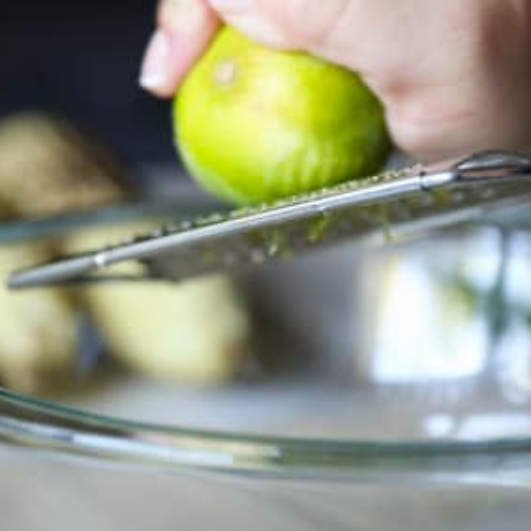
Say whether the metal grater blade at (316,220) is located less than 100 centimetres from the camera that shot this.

Yep.

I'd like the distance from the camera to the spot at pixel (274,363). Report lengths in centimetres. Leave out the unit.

73.7

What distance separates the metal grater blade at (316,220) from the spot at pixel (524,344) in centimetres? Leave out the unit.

13.1

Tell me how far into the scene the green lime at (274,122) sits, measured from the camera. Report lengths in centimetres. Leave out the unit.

62.3

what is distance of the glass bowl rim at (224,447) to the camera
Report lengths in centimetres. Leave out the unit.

51.5

